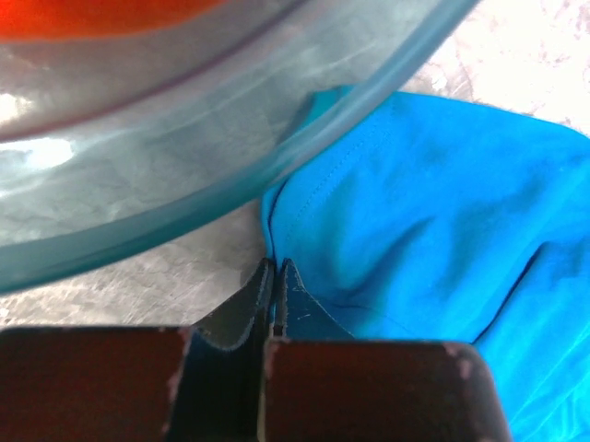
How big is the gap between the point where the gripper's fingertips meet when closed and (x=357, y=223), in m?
0.037

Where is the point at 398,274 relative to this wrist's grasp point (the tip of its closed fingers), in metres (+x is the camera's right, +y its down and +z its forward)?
(0.052, 0.005, 0.009)

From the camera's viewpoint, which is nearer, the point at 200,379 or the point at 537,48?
the point at 200,379

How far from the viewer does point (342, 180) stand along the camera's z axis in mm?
143

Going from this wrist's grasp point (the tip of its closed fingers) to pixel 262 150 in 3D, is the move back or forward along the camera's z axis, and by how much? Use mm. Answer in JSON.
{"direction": "back", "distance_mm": 22}

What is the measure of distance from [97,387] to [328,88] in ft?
0.383

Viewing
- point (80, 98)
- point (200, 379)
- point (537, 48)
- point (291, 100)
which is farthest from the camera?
point (537, 48)

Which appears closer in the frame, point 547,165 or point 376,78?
point 376,78

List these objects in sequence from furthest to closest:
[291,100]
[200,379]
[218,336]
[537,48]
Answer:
[537,48], [291,100], [218,336], [200,379]

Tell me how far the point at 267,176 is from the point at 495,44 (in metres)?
0.105

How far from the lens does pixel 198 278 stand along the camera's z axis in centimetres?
14.3

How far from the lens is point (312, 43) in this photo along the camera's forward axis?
117 mm

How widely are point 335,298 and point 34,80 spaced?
13.0 centimetres

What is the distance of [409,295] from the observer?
6.38 inches

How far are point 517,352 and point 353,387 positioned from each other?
206 mm

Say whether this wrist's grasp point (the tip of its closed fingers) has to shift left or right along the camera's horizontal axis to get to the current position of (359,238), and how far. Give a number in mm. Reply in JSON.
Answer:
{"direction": "right", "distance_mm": 33}

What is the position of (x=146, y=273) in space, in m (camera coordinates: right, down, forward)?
(-0.055, 0.019, 0.134)

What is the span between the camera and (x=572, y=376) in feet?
0.690

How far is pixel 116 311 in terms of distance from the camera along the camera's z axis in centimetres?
13.7

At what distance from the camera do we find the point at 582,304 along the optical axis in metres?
0.189

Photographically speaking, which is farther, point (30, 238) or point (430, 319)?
point (430, 319)

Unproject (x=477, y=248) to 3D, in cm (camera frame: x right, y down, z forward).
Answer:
(8.5, 1.1, 16.5)

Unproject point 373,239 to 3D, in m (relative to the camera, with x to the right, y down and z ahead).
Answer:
(0.034, 0.007, 0.155)

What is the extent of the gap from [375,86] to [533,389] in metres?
0.192

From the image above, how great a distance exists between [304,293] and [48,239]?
8.5cm

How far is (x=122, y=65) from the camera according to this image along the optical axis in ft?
0.333

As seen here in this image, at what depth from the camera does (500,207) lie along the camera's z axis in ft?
0.540
